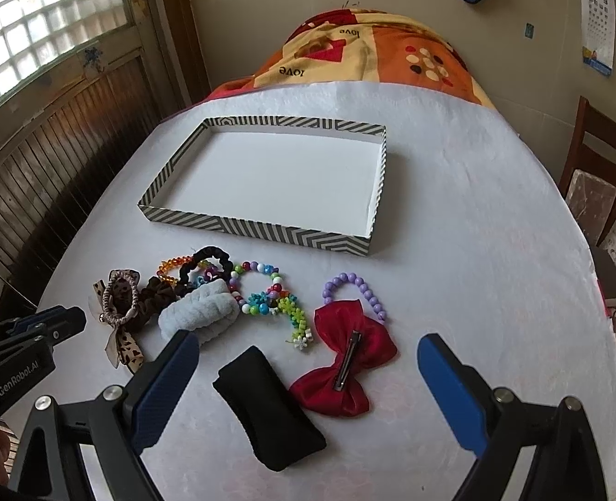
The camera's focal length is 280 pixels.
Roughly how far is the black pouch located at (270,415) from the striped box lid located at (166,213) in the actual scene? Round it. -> They're about 29 cm apart.
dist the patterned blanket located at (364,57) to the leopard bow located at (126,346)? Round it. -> Approximately 66 cm.
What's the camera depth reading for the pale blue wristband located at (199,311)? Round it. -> 24 cm from the camera.
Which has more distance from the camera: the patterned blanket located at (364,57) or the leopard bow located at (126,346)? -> The patterned blanket is more distant.
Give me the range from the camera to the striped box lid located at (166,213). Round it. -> The depth is 35 cm.
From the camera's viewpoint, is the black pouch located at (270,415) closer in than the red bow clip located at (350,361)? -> Yep
